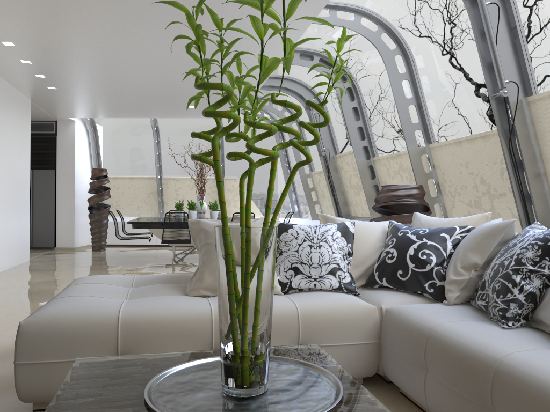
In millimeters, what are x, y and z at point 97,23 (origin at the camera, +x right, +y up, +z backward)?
(-1853, 1903, -4972)

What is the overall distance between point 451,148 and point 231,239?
4.25 meters

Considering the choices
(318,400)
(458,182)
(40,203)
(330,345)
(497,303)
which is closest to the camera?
(318,400)

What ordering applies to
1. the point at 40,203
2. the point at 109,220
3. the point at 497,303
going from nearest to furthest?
the point at 497,303
the point at 40,203
the point at 109,220

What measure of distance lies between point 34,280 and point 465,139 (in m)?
5.57

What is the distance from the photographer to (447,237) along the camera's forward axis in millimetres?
2896

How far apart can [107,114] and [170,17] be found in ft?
18.5

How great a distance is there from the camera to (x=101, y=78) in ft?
23.3

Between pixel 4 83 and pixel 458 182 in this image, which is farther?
pixel 4 83

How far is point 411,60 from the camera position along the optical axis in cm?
544

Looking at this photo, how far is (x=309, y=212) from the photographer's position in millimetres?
11026

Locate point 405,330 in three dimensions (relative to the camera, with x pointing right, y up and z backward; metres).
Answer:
(0.65, -0.62, -2.36)

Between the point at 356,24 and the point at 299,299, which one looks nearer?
the point at 299,299

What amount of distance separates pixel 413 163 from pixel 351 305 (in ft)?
10.8

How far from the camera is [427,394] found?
2.15 m

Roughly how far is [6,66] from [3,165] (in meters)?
1.52

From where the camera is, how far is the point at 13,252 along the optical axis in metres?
7.70

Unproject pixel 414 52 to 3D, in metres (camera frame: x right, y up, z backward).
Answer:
(1.57, 1.73, -5.35)

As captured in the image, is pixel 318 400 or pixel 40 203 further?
pixel 40 203

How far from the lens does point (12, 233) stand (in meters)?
7.65

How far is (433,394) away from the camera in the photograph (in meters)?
2.10

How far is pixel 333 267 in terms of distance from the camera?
2.89 m

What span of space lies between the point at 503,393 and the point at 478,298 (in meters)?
0.74
